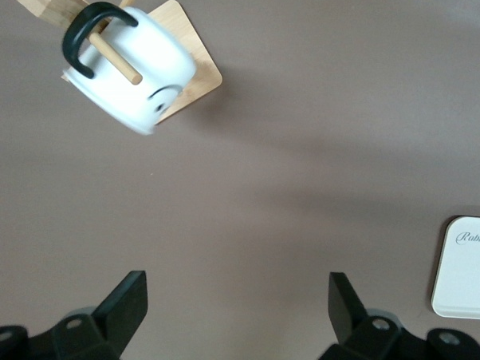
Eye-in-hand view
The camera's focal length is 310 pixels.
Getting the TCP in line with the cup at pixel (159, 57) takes seventy-six millimetres to the left and one hundred fifty-three millimetres up.
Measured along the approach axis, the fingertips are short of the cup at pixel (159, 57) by one hundred twenty-one millimetres.
